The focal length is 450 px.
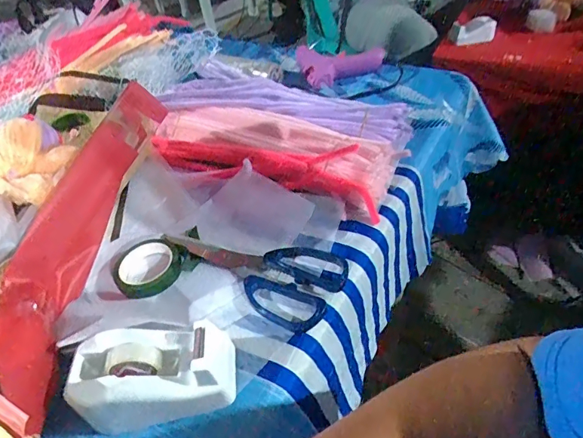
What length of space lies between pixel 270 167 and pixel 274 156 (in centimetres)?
1.1

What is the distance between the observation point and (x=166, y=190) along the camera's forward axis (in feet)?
1.523

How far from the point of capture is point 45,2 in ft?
2.766

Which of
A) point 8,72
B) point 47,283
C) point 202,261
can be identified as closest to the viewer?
point 47,283

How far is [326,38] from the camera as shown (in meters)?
1.607

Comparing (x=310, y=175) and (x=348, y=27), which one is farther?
(x=348, y=27)

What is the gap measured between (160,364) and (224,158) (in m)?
0.237

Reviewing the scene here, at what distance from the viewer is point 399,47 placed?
1.594m

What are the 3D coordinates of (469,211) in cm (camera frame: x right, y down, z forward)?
(31.0, -1.3, 78.3)

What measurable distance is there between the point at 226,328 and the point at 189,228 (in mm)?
123

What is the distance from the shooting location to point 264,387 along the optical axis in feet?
1.004

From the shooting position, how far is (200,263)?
399 mm

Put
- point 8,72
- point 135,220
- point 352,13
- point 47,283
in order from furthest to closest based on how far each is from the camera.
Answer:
point 352,13 > point 8,72 > point 135,220 > point 47,283

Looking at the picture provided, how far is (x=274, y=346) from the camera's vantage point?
1.071 feet

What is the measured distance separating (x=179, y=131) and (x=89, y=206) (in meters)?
0.188

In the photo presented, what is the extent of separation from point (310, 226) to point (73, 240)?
0.195 meters

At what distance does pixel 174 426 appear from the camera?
0.296 m

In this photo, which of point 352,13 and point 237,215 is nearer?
point 237,215

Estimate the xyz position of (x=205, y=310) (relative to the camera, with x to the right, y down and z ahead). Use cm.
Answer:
(-6.9, 7.4, 36.1)

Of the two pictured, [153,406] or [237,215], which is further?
[237,215]

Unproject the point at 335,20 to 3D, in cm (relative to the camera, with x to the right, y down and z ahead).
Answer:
(14.9, -66.4, 150.1)

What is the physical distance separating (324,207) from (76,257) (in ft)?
0.693

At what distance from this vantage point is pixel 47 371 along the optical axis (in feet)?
1.013
